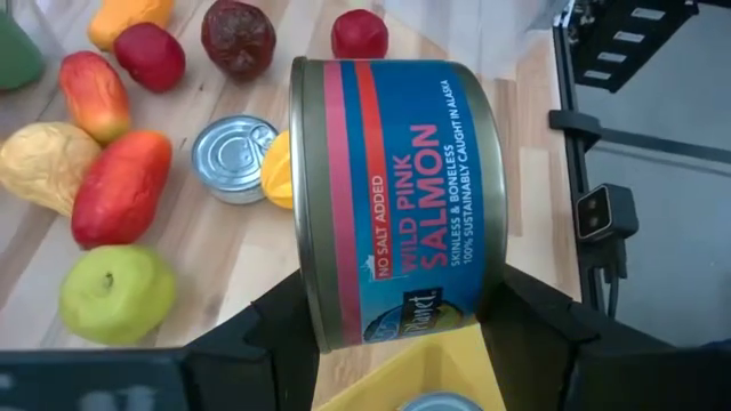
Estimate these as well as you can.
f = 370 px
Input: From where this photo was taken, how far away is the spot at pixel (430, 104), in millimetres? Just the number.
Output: 80
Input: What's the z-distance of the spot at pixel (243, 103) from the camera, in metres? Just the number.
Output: 0.422
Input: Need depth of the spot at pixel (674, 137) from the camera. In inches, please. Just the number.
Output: 61.5
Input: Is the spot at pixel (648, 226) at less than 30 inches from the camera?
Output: No
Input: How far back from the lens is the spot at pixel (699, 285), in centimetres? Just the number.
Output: 125.5
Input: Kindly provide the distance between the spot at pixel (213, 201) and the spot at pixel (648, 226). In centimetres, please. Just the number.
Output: 155.6
